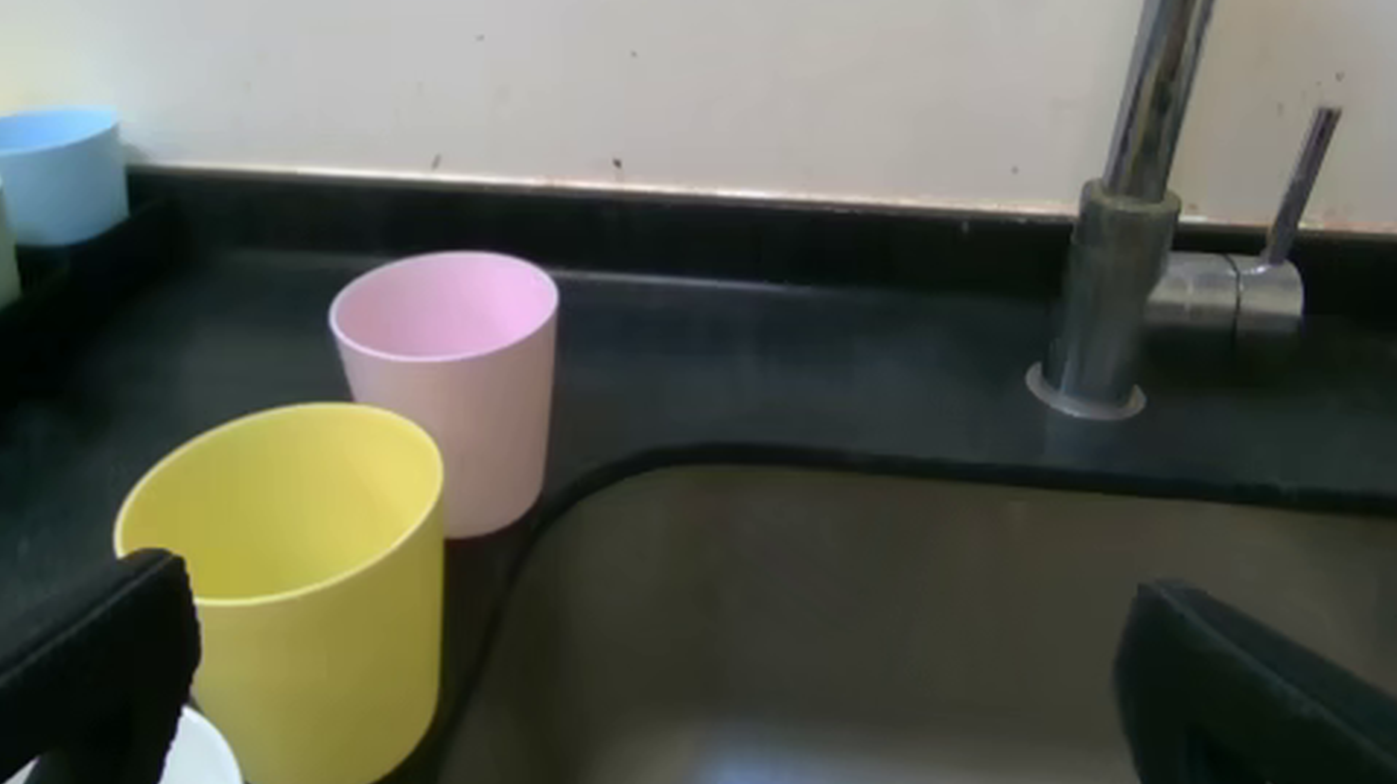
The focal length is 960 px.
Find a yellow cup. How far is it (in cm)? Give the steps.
Pixel: (293, 502)
Edges: (235, 421), (409, 751)
Span in pixels = sqrt((409 - 235)^2 + (751 - 421)^2) = 373 px
Physical span: about 9.8 cm
Distance = focal length * physical span / span in pixels = 960 * 9.8 / 373 = 25.2 cm
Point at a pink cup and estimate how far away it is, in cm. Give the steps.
Pixel: (441, 322)
Edges: (351, 385), (549, 399)
Span in pixels = sqrt((549 - 351)^2 + (399 - 385)^2) = 198 px
Physical span: about 6.4 cm
Distance = focal length * physical span / span in pixels = 960 * 6.4 / 198 = 31.0 cm
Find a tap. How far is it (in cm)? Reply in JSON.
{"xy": [1133, 289], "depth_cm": 37.1}
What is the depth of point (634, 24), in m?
0.459
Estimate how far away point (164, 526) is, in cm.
23.5
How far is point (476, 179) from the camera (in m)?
0.507
